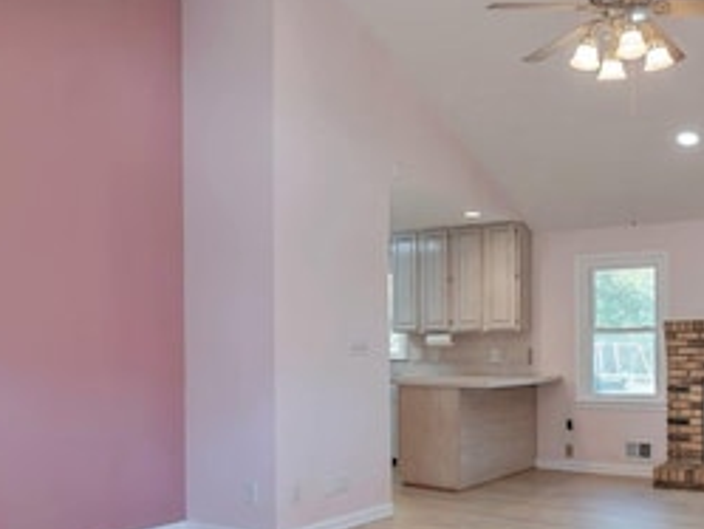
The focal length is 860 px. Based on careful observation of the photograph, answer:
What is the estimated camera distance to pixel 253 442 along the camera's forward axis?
16.4ft

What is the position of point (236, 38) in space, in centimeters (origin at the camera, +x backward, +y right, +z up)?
(-528, -64, 128)

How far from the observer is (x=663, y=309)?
7151 millimetres

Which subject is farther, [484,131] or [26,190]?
[484,131]

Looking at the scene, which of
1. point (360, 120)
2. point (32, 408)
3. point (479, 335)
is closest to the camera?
point (32, 408)

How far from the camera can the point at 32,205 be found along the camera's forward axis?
4.72m

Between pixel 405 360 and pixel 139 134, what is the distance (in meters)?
4.31

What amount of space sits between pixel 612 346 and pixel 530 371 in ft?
2.74

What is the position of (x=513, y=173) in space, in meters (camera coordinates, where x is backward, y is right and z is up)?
(-7.03, 1.34, 0.73)

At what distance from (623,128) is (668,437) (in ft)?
8.82

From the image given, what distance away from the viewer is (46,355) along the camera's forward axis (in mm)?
4700

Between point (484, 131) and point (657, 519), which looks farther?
point (484, 131)

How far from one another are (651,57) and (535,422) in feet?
15.6

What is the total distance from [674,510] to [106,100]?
4.43 m

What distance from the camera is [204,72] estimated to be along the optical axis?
541cm

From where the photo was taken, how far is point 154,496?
16.9 feet

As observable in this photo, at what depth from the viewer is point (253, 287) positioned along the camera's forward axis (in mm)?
5056

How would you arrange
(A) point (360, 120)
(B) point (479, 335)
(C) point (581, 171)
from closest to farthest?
(A) point (360, 120), (C) point (581, 171), (B) point (479, 335)

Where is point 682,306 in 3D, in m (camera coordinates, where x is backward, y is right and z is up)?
(-7.04, 2.83, -0.36)

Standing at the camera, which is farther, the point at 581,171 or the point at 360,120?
the point at 581,171

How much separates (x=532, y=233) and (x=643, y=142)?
1883 millimetres

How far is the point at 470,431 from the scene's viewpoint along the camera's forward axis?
22.3 feet

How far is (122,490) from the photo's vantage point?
499 cm
